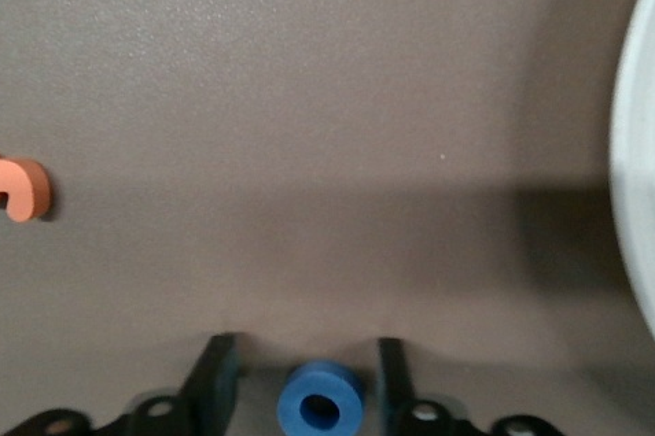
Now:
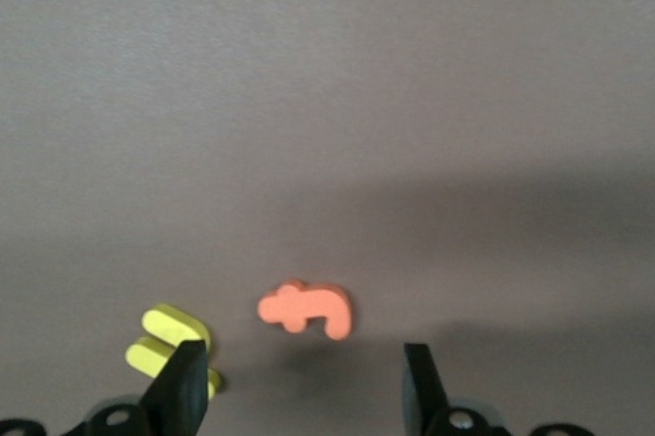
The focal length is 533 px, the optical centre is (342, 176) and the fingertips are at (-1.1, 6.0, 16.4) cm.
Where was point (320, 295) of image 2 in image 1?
[4, 168]
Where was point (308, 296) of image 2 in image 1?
out of view
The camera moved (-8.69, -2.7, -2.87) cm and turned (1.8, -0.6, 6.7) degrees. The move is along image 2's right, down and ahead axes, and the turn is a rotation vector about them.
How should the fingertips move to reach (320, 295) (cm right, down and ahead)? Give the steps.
Same point in image 1: (4, 168)
Lens distortion: small
Without the rotation = (4, 168) rotated by (-1.8, 0.6, -6.7) degrees = (14, 224)
Disparity in x = 14 - 320 = -306 px
Pixels from centre = 14 - 342 = -328 px
Depth = (focal length · move right - pixels from centre · move ahead) / disparity = (533 · (-8.69) - (-328) · (-2.87)) / (-306) = (-4631.77 - 941.36) / (-306) = -5573.13 / (-306) = 18.2 cm
Right of the camera = (x - centre x) · depth / focal length = (320 - 342) · 18.2 / 533 = -0.8 cm
Down from the camera = (y - centre y) · depth / focal length = (295 - 176) · 18.2 / 533 = 4.1 cm
From the fingertips = (right, down, depth) - fingertips = (-0.8, 4.1, 18.2) - (-1.1, 6.0, 16.4) = (0.3, -1.9, 1.8) cm
Would the fingertips close on that exact spot? no
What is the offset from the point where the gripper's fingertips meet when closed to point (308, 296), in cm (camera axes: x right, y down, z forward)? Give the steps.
Same point in image 1: out of view, so can't triangulate
Depth ≈ 18.0 cm
Right of the camera = (x - centre x) · depth / focal length = (308 - 342) · 18.0 / 533 = -1.1 cm
Down from the camera = (y - centre y) · depth / focal length = (296 - 176) · 18.0 / 533 = 4.1 cm
From the fingertips = (right, down, depth) - fingertips = (-1.1, 4.1, 18.0) - (-1.1, 6.0, 16.4) = (0.0, -1.9, 1.6) cm
Would the fingertips close on that exact spot? no
